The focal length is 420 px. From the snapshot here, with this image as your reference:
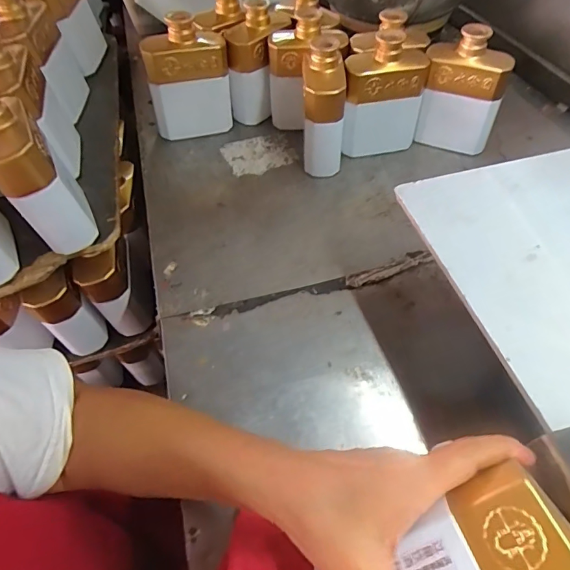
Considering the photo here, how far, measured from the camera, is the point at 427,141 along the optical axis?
1.994 feet

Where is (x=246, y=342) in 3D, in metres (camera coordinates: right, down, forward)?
(-0.039, 0.058, 0.448)

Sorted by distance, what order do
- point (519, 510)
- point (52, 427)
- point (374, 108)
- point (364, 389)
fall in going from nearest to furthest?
point (519, 510) < point (52, 427) < point (364, 389) < point (374, 108)

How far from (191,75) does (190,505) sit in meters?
0.538

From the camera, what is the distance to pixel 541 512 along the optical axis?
0.681 feet

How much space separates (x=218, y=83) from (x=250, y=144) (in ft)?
0.323

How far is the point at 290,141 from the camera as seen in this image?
64.9cm

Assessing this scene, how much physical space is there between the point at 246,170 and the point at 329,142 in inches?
5.29

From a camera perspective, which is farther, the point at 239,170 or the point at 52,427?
the point at 239,170

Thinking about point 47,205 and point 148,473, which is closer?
point 148,473

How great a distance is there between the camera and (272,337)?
1.479ft

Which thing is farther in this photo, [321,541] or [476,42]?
[476,42]

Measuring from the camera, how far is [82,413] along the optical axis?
332mm

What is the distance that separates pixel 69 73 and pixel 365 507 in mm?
747

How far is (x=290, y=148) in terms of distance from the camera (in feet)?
2.098

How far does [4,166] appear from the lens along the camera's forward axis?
41.4 cm

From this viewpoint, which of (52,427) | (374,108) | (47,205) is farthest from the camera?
(374,108)

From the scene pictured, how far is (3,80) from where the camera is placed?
20.49 inches

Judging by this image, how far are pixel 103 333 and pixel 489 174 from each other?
545mm

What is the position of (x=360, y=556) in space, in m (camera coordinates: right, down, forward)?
(0.038, 0.136, 0.220)

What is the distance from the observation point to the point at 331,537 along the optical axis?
0.226m

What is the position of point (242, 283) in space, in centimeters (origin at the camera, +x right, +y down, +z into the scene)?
(-4.8, -0.3, 49.4)

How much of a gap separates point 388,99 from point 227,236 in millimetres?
283
